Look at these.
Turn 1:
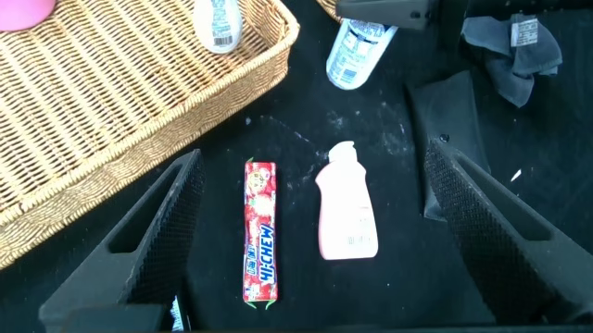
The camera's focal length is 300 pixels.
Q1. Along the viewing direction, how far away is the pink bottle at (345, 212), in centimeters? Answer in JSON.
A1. {"estimate_cm": 27.8}

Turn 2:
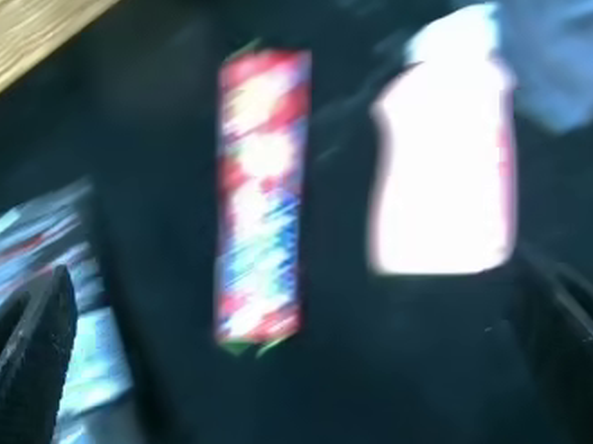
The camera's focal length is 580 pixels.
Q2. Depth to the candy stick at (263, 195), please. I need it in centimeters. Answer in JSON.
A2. {"estimate_cm": 26.0}

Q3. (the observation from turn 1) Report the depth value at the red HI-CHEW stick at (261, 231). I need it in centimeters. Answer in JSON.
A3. {"estimate_cm": 27.1}

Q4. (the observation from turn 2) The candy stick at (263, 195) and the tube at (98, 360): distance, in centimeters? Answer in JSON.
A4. {"estimate_cm": 10.2}

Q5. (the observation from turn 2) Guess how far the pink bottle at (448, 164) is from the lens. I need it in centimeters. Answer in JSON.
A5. {"estimate_cm": 25.4}

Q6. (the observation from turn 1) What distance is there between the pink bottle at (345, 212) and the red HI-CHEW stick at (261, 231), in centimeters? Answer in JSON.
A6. {"estimate_cm": 7.9}

